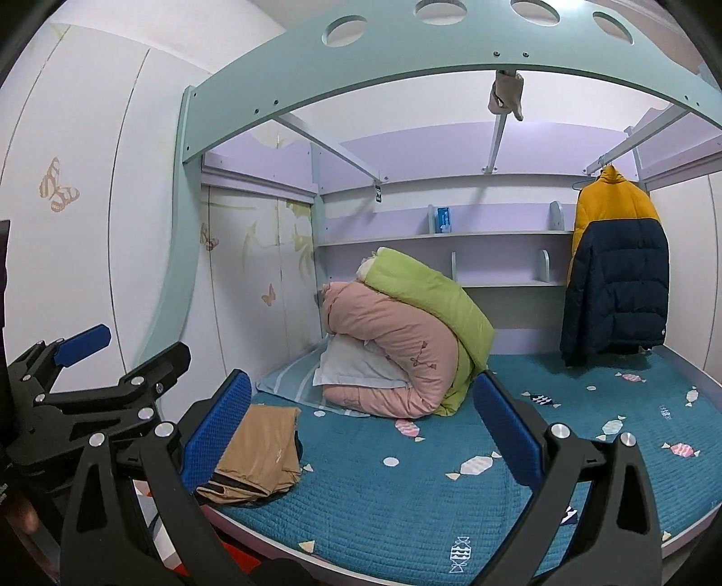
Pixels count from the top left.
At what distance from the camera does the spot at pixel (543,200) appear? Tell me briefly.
42.0 in or so.
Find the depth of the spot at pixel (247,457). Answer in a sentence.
It's roughly 19.9 in from the lens.
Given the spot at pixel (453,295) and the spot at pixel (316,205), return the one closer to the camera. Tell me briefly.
The spot at pixel (453,295), by the look of it.
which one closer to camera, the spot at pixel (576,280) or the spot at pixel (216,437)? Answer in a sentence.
The spot at pixel (216,437) is closer to the camera.
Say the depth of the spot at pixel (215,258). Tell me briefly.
Somewhere near 34.4 in.
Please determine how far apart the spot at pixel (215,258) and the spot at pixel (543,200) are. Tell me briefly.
About 56.6 in.
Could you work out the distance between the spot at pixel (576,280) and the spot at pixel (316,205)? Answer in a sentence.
It's about 51.7 in.
